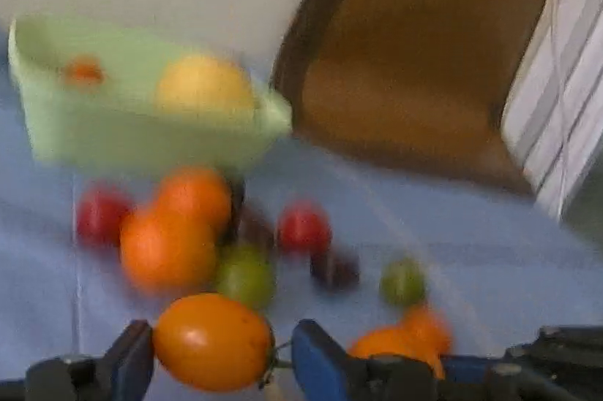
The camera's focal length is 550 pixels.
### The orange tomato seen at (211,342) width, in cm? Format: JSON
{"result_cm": 3}

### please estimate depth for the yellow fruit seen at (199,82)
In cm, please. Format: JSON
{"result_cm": 33}

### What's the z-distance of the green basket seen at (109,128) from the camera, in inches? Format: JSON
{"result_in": 11}

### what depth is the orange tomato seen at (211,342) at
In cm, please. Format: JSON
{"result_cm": 14}

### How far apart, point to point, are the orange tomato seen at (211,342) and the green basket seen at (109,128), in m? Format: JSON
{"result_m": 0.17}

